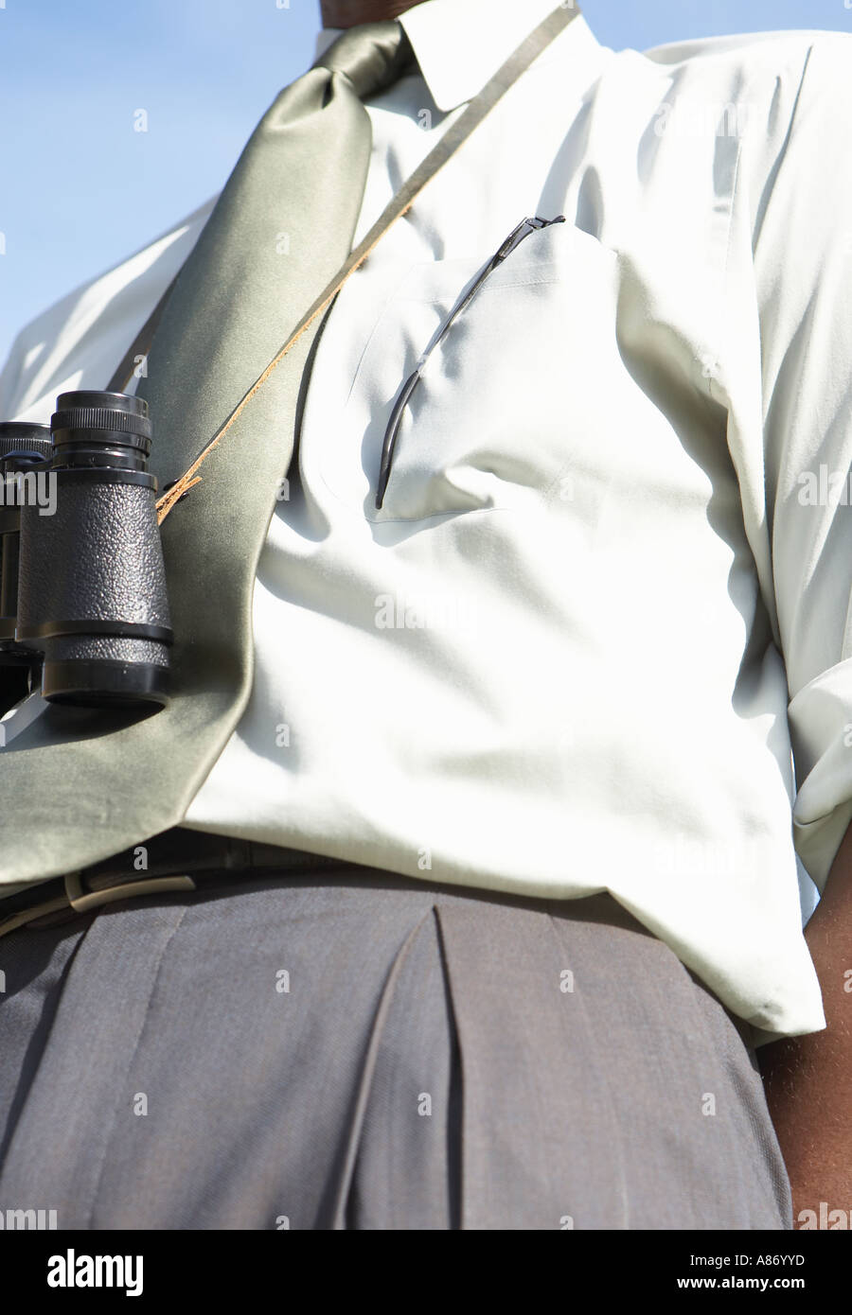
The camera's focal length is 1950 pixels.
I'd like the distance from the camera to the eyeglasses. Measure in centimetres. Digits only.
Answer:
75.0
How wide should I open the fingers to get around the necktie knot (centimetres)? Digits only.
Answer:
4.5
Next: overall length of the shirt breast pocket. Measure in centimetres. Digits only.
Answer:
13.4
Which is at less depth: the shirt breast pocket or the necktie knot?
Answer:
shirt breast pocket
